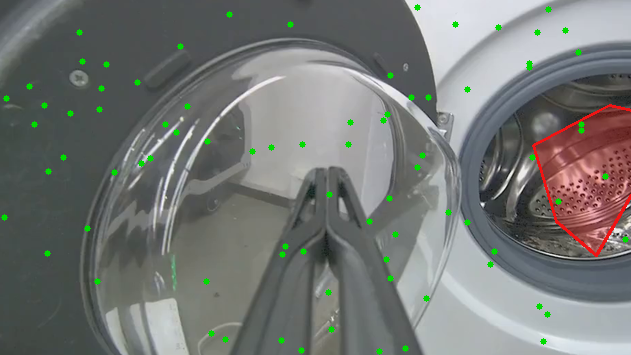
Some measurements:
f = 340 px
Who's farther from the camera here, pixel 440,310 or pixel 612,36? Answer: pixel 440,310
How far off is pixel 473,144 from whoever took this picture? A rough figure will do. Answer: 0.44 m
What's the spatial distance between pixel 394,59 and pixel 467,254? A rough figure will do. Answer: 0.34 m
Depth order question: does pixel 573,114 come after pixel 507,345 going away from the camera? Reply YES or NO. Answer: YES
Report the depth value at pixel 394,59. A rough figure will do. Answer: 0.30 m
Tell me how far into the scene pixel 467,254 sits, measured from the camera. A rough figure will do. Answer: 0.50 m
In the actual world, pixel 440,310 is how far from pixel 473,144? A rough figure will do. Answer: 0.27 m
